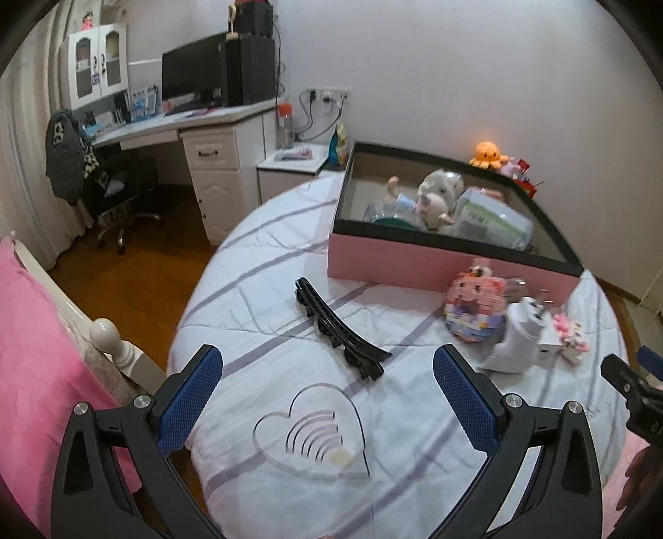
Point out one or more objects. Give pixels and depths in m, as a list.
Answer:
- pink box (414, 259): 0.198 m
- black hair clip (340, 328): 0.172 m
- bed (257, 299): 0.199 m

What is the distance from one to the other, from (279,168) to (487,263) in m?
1.092

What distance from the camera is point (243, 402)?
139mm

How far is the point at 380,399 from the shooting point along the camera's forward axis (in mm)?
144

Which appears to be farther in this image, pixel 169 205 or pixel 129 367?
pixel 169 205

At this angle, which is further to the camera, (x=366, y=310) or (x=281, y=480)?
(x=366, y=310)

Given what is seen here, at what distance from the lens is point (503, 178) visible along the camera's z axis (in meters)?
0.331

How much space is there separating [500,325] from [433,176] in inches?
8.73

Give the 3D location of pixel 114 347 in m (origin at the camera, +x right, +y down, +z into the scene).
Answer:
(-0.406, 0.143, 0.352)

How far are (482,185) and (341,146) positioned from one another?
0.977 meters

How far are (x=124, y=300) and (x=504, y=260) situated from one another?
149.9cm

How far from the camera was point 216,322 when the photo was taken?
0.181 m

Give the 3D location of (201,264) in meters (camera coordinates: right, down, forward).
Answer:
(-0.658, -0.046, 1.245)

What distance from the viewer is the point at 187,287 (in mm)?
1130

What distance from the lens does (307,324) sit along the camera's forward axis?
184 mm

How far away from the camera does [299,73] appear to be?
41.98 inches

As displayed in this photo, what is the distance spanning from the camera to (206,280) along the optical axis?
8.50 inches

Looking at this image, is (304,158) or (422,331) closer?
(422,331)
